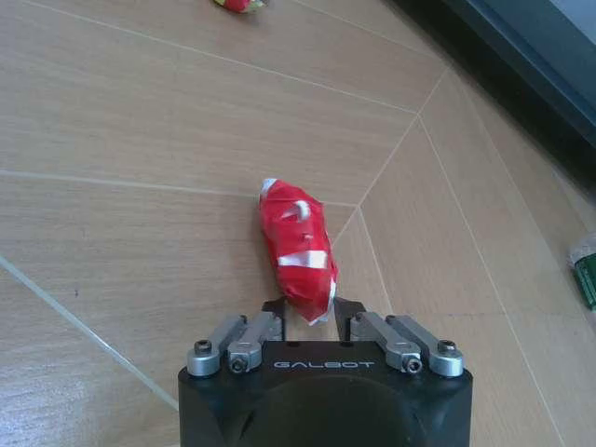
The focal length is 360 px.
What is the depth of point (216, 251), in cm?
22.6
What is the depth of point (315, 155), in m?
0.311
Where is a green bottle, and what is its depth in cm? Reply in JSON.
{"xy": [585, 275], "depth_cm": 40.6}
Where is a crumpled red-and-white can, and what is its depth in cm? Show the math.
Position in the image: (298, 242)
Edge pixels: (270, 255), (330, 242)
Apparent size = √((330 - 270)² + (255 - 242)²) = 61 px
Physical size ≈ 3.7 cm
Distance from the camera = focal length · physical size / apparent size = 360 · 3.7 / 61 = 21.8 cm
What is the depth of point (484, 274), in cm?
34.5
